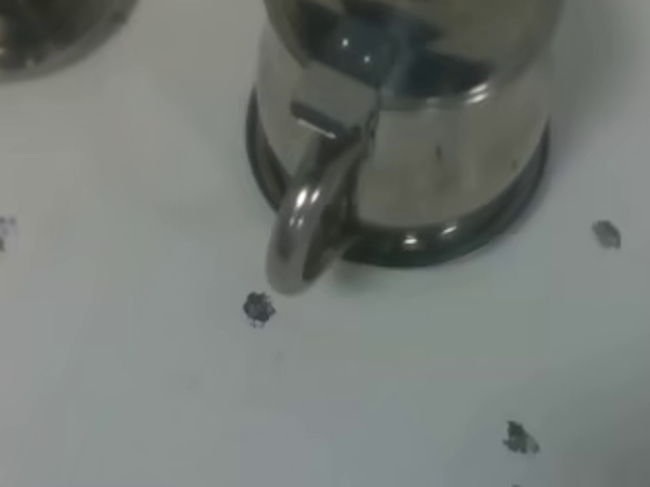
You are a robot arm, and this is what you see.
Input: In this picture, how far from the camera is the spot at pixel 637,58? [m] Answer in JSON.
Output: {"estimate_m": 0.384}
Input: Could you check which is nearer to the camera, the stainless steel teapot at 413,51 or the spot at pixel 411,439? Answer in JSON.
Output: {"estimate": "stainless steel teapot at 413,51"}
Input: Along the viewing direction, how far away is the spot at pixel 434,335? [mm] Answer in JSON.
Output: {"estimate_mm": 348}
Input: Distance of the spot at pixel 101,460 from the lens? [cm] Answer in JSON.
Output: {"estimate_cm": 33.4}
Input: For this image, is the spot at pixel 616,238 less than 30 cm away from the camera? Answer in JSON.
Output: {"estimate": false}
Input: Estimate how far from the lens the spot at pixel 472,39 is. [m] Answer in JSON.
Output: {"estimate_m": 0.280}
